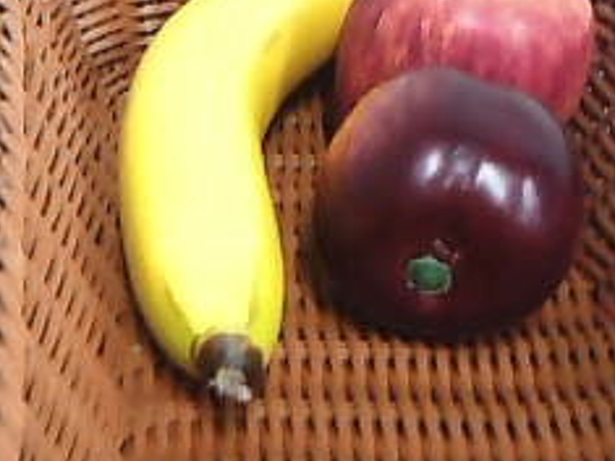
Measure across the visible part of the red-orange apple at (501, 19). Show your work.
Real size ≈ 6.5 cm
Edges: (349, 10), (592, 25)
Apparent size = √((592 − 349)² + (25 − 10)²) = 243 px
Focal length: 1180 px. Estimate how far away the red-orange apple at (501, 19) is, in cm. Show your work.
Distance from the camera = focal length × real size / apparent size = 1180 × 6.5 / 243 = 31.6 cm
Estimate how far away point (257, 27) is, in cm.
33.6
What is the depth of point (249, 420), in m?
0.273
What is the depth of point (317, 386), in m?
0.284
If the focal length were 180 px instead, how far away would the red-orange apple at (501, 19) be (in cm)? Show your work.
Distance from the camera = focal length × real size / apparent size = 180 × 6.5 / 243 = 4.8 cm
